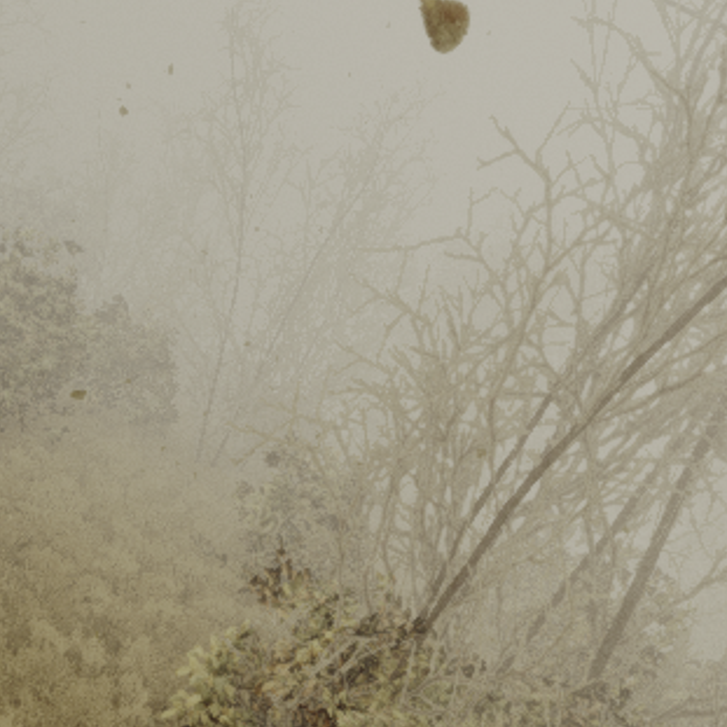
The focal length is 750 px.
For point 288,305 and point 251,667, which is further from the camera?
point 288,305

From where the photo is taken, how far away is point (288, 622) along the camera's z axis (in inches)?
230

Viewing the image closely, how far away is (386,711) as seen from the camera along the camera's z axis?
19.9 feet

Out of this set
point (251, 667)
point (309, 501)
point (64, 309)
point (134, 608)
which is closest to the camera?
point (251, 667)

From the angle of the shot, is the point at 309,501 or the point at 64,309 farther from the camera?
the point at 64,309

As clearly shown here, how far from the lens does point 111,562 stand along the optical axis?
10178mm

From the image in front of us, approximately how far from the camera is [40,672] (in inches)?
266

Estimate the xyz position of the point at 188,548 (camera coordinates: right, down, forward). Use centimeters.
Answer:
(-302, 322, 1248)

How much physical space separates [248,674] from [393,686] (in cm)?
134

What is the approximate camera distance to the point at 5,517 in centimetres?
987

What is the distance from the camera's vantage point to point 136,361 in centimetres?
1985

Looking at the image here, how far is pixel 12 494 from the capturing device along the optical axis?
10.9 meters

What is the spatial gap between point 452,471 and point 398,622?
1448 mm

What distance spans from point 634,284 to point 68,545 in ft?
25.6

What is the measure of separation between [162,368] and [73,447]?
4407 mm

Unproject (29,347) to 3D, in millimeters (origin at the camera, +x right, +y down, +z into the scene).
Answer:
(-6384, -231, 14229)

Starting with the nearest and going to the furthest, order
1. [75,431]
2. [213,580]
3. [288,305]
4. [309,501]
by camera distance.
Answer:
1. [213,580]
2. [309,501]
3. [75,431]
4. [288,305]

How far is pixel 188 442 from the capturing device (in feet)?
70.9

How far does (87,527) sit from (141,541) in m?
1.21

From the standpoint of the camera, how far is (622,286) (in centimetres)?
672

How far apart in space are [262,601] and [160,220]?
76.4 feet

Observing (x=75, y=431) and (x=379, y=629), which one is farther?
(x=75, y=431)
